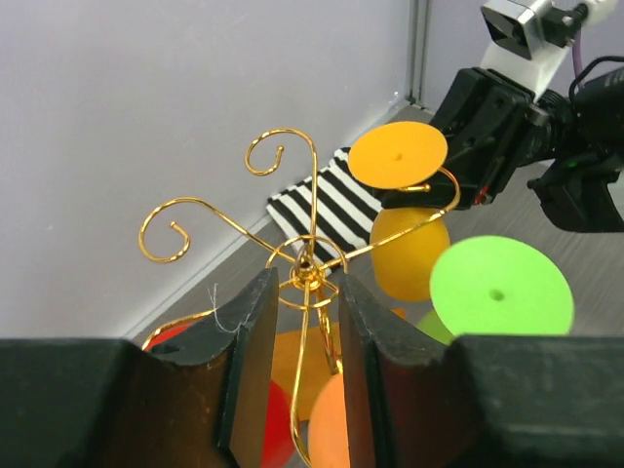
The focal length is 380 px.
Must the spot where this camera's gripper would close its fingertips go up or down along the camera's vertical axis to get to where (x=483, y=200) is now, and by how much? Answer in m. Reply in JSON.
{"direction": "up", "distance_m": 0.047}

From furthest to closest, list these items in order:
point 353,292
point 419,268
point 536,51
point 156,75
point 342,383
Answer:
point 156,75 → point 419,268 → point 536,51 → point 342,383 → point 353,292

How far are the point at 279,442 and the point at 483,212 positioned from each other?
0.51m

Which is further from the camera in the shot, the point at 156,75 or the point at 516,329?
the point at 156,75

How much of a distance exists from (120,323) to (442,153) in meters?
0.56

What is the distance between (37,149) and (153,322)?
32.5cm

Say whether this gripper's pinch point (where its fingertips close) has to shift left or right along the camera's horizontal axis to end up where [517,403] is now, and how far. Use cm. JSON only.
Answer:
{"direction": "right", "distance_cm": 1.9}

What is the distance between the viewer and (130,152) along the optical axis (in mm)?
477

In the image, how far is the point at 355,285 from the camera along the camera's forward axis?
12.5 centimetres

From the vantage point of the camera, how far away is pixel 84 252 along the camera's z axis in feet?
1.65

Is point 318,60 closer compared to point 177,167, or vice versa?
point 177,167

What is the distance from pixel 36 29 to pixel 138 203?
8.95 inches

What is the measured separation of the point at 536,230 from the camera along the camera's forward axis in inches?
23.90

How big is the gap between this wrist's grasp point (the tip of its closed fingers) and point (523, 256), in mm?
146

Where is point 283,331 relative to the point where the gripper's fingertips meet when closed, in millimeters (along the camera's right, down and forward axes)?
(-42, 129, 427)

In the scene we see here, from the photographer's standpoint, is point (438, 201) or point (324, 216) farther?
point (324, 216)

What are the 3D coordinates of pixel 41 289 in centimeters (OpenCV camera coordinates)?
(-35.0, 6.9, 48.7)

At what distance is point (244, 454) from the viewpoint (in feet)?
0.28

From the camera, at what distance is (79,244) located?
19.35 inches

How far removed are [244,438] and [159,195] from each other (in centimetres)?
51.2

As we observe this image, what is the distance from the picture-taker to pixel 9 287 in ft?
1.50

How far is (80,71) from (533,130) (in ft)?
1.41

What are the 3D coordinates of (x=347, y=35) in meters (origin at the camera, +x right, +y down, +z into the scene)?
(0.059, -0.334, 0.634)

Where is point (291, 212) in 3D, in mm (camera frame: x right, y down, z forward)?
(-39, -42, 692)

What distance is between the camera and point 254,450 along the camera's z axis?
95 millimetres

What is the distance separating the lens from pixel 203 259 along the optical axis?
671 millimetres

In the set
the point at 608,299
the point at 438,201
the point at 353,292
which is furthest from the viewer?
the point at 608,299
